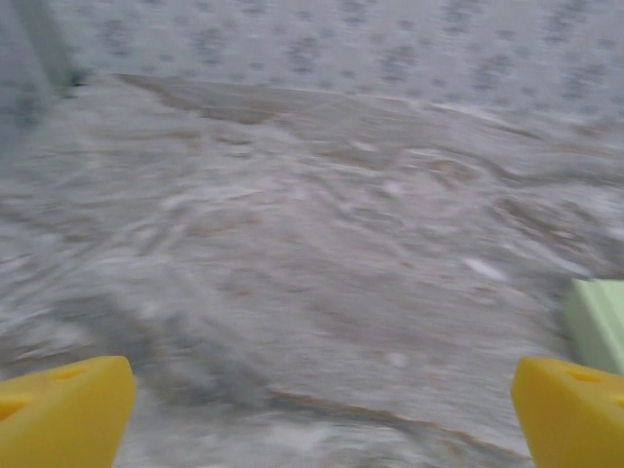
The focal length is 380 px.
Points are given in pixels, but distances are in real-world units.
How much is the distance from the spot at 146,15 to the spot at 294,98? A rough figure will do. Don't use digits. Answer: One hundred ninety-nine millimetres
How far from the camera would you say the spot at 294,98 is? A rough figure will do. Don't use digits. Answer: Four hundred sixty-six millimetres
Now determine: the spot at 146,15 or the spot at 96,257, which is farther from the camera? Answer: The spot at 146,15
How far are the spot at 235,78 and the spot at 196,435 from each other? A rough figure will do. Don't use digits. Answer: Four hundred twenty-four millimetres
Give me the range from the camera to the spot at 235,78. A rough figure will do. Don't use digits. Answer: Four hundred ninety-seven millimetres
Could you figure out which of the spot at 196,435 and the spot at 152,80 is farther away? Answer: The spot at 152,80
